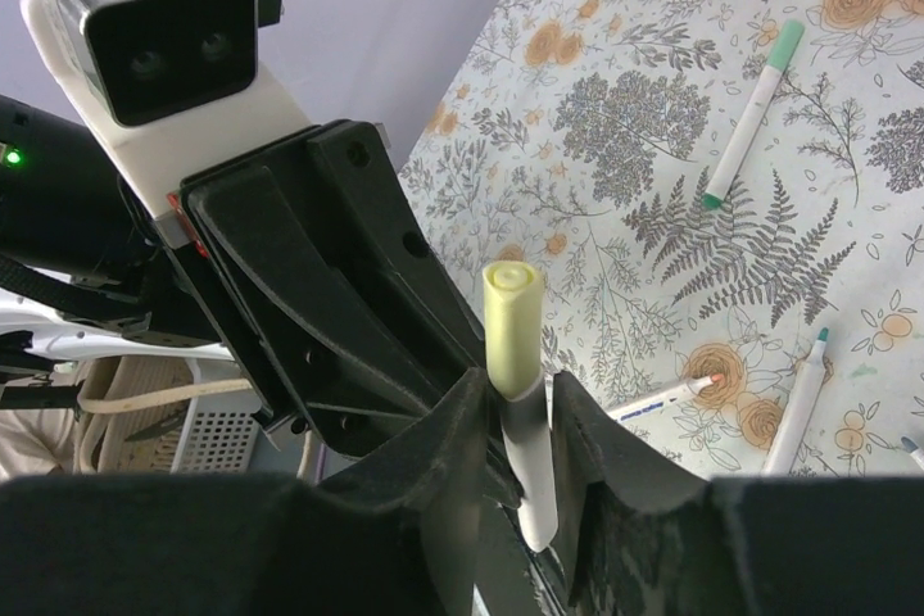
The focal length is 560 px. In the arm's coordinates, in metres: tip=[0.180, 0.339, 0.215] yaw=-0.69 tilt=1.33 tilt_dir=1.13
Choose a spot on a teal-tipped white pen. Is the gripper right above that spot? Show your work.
Teal-tipped white pen: at (787, 41)
Going straight down, the gripper lands at: (798, 442)
Offset right in the image: about 0.032 m
Offset up in the image: about 0.239 m
Image right, in the arm's axes = (cos(yaw), sin(yaw)) = (cos(-0.69), sin(-0.69)) = (0.771, -0.637)
Image up, in the arm's axes = (-sin(yaw), cos(yaw)) = (0.637, 0.771)
Move = offset right * image right + offset up * image up = 0.032 * (0.771, -0.637) + 0.239 * (0.637, 0.771) = (0.177, 0.164) m
Goal = tip + move = (0.180, 0.339) + (0.177, 0.164) = (0.357, 0.503) m
Length of the move = sqrt(0.177^2 + 0.164^2) = 0.241 m
Lined up (within 0.02 m)? 0.241 >= 0.02, so no
